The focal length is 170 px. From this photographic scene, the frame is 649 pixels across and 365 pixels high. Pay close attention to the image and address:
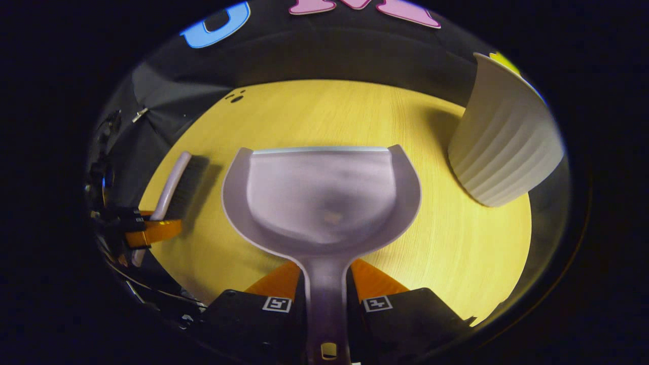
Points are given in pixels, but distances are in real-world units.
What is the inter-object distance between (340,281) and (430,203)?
0.20m

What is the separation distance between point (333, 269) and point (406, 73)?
0.57 m

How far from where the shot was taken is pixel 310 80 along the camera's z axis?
47.0 cm

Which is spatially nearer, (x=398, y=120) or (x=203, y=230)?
(x=203, y=230)

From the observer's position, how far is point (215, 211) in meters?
0.24

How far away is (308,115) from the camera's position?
0.34m

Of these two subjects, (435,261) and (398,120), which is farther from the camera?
(398,120)

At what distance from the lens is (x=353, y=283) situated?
3.56 inches

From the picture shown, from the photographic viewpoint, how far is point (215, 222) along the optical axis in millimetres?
231

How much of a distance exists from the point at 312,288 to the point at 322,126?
31.8 cm

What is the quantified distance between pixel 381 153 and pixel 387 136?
0.13m

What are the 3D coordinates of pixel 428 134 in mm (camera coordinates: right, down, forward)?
(228, -131, 289)

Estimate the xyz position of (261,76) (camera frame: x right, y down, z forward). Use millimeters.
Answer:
(-251, -494, 463)

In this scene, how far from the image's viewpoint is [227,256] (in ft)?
0.66

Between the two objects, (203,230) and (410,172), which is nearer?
(410,172)

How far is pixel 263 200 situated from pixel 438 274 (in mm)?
267

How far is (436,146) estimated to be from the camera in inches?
10.63

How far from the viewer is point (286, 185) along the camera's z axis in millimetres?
193

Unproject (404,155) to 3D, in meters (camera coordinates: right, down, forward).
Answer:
(0.094, -0.041, 0.175)

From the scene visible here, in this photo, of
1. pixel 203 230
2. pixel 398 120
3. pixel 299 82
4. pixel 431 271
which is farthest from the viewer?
pixel 299 82

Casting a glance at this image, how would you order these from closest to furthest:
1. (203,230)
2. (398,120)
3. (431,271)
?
(431,271)
(203,230)
(398,120)

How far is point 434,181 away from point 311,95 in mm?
404

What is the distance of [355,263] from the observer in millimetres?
117
